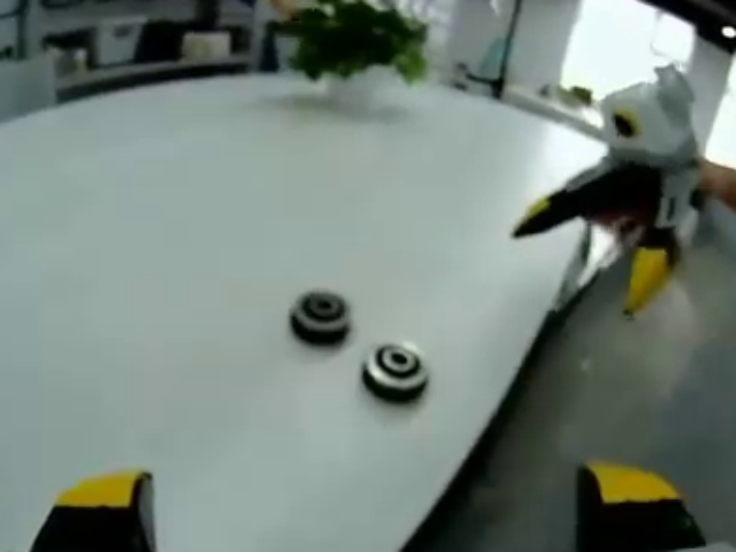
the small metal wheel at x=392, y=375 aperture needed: 4 cm
